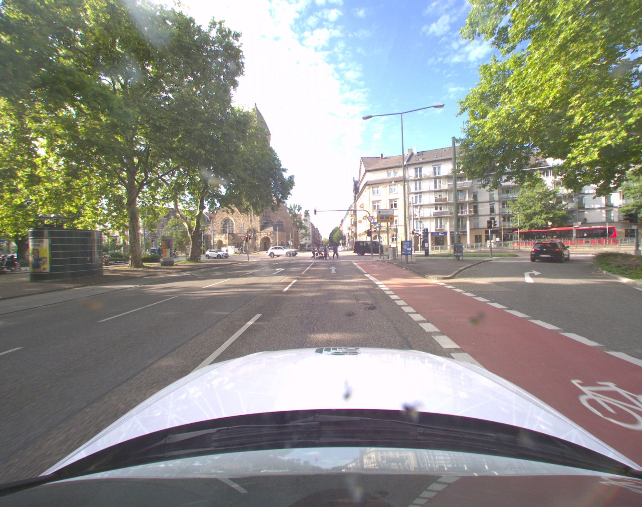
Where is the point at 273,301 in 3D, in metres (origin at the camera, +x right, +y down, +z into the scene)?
(-1.28, 1.29, 7.45)

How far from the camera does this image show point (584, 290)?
7.79 m

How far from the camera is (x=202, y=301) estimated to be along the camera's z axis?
798 centimetres

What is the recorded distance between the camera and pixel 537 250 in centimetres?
1757

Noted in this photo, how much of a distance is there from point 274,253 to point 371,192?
3061 cm

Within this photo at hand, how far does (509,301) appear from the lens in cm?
662

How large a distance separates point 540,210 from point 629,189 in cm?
1432

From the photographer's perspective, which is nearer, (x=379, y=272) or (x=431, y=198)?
(x=379, y=272)

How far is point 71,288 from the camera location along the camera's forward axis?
1351 centimetres

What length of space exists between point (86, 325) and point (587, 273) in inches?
696

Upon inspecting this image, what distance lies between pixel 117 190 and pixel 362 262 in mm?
22455

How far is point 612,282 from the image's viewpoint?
8947 millimetres

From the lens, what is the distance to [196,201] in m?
36.0

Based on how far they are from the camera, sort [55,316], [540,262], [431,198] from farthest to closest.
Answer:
[431,198]
[540,262]
[55,316]

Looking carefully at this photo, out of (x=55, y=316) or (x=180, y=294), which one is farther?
(x=180, y=294)

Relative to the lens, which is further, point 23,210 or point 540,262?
point 23,210

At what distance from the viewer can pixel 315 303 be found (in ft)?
23.5

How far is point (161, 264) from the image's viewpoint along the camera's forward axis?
26360mm

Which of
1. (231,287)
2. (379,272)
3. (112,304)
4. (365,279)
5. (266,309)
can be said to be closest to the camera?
(266,309)

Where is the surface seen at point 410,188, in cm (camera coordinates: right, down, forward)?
(1961, -1400, 5731)

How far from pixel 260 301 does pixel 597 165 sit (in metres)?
25.4

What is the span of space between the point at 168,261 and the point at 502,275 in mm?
26904

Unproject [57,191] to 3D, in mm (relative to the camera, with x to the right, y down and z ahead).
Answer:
(-19336, -4518, 20718)
